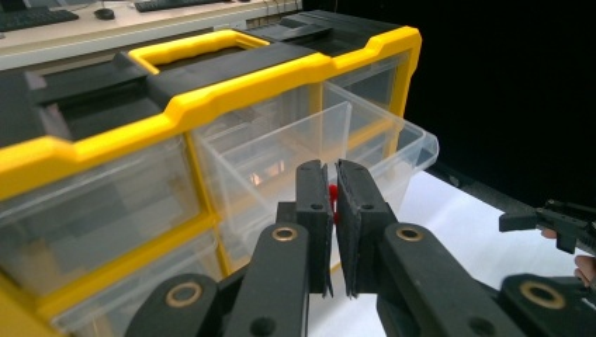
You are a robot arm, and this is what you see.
[request] Checking: how far is the spot at (118, 146) from my camera right now? Tell me briefly.
[reply] Estimated at 16.9 cm.
[request] Work out how far the spot at (416, 37) is from the camera's viewpoint. Answer in a sentence.
[reply] I'd estimate 31.1 cm.
[request] The spot at (79, 89) from the spot at (390, 150), distance? Answer in a sentence.
[reply] My estimate is 22.5 cm.
[request] Identify the one closer to the camera: the spot at (166, 34) or the spot at (390, 150). Answer in a sentence.
[reply] The spot at (390, 150) is closer.
[request] Please give distance of the spot at (488, 170) from the spot at (416, 37). Tell me briefly.
[reply] Looks like 97.0 cm.
